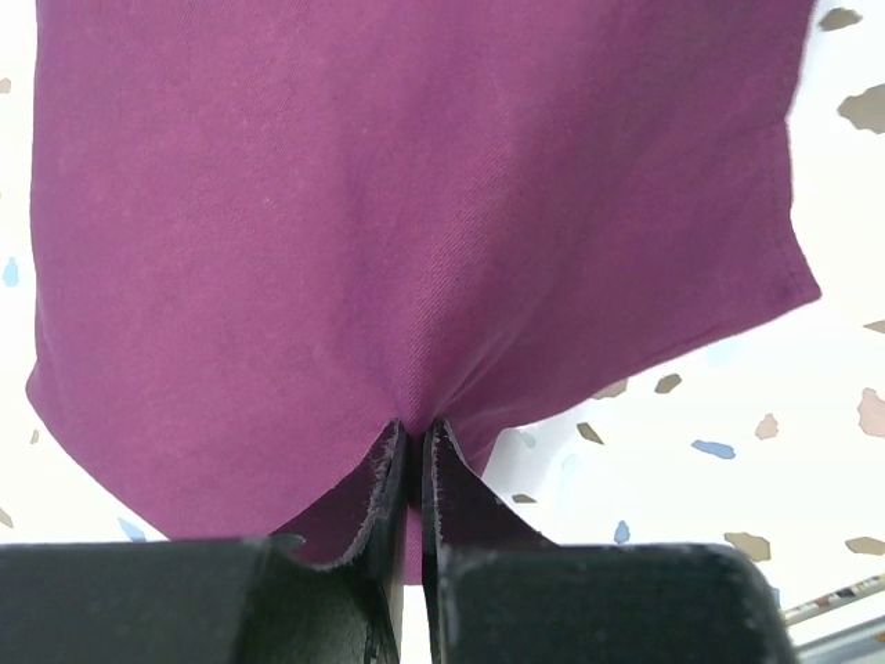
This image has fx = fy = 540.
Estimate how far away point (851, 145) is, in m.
0.17
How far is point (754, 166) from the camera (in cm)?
16.7
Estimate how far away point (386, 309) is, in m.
0.14
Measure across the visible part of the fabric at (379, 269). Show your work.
Actual span ≈ 26.6 cm
Opposite edges: (36, 269), (806, 269)
Apparent span = 806 − 36 = 770 px
